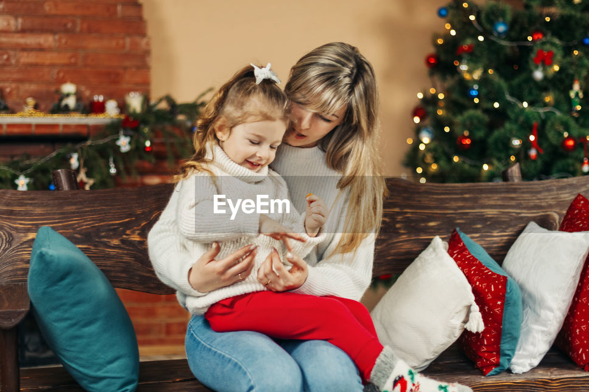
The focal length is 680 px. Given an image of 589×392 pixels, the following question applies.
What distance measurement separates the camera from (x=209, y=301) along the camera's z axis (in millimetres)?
1476

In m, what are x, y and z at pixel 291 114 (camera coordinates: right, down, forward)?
(-0.01, -0.20, 1.65)

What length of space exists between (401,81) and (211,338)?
2.53 metres

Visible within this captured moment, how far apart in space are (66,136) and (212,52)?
927 millimetres

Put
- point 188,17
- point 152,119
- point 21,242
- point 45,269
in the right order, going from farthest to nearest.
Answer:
1. point 188,17
2. point 152,119
3. point 21,242
4. point 45,269

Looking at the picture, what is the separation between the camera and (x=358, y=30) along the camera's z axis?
3.66 meters

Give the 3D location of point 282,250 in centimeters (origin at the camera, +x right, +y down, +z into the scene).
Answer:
(-3, 12, 155)

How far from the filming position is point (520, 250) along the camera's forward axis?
1854 millimetres

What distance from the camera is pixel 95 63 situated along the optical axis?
3.09 m

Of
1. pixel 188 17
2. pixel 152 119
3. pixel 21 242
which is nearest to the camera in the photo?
pixel 21 242

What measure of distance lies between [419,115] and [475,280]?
6.06ft

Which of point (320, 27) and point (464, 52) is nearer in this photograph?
point (464, 52)

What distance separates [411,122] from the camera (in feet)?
12.3

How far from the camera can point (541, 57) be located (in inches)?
114

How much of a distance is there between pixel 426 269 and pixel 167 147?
5.10 feet

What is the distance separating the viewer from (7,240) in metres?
1.73

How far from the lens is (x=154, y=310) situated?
3124 mm

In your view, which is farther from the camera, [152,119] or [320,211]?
[152,119]

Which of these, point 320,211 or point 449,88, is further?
point 449,88

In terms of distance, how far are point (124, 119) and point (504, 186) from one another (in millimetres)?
1614

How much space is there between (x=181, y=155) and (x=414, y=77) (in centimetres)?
143

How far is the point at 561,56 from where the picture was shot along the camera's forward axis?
289 cm

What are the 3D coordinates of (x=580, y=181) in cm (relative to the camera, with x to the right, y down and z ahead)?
(87, -4, 205)
